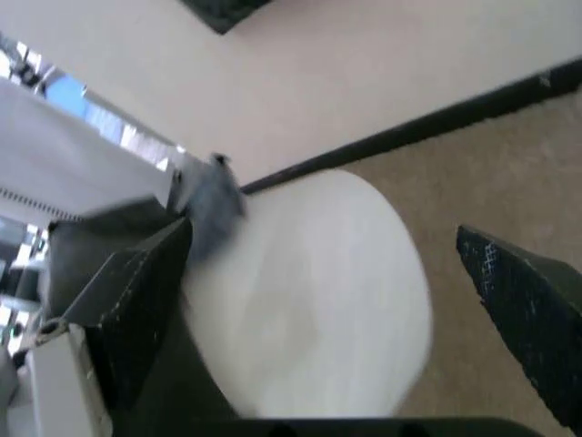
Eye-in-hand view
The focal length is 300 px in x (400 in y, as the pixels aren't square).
1. What's the distance from my viewpoint to pixel (513, 309) in cm? Return JSON.
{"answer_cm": 8.8}
2. Checking: how far is pixel (513, 309) from pixel (506, 314) in cm? Return JSON.
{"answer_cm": 0.3}
3. Can you tell how far pixel (506, 314) is from the camera in cm? Return JSON.
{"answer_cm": 9.1}
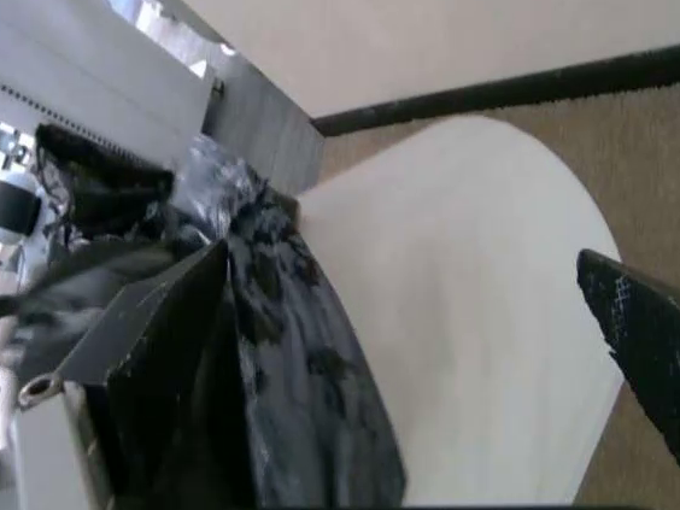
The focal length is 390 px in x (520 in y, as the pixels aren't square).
4. What's the distance from my viewpoint to pixel (76, 194) in cm? Return JSON.
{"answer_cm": 112.0}
5. Checking: how far is pixel (6, 81) from pixel (644, 179) in cm? Return JSON.
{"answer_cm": 136.8}
6. Can you tell how far pixel (47, 18) is from the camera in cm? Return JSON.
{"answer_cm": 105.3}
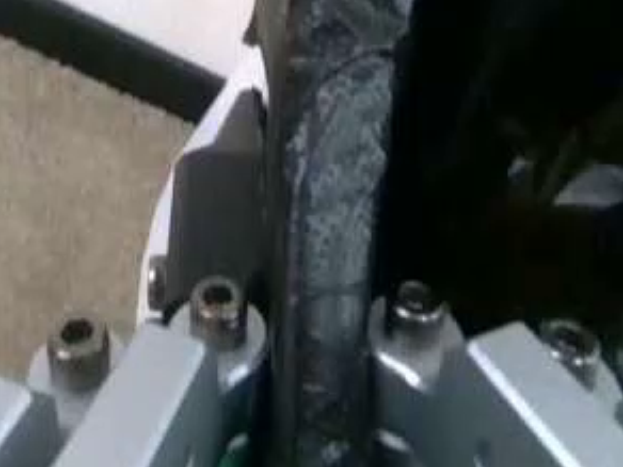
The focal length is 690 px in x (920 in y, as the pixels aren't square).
7. What's the distance from my viewpoint to pixel (574, 423) in cm? Return JSON.
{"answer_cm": 7.6}
8. Checking: how far is pixel (574, 423) from pixel (506, 352) in cm? Return JSON.
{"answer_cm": 1.0}
9. Can you tell how far pixel (506, 352) is from the camera in cm? Return JSON.
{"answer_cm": 8.4}
